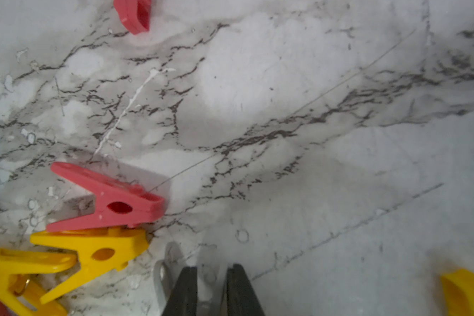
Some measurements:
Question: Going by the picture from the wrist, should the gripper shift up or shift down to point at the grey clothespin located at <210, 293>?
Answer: down

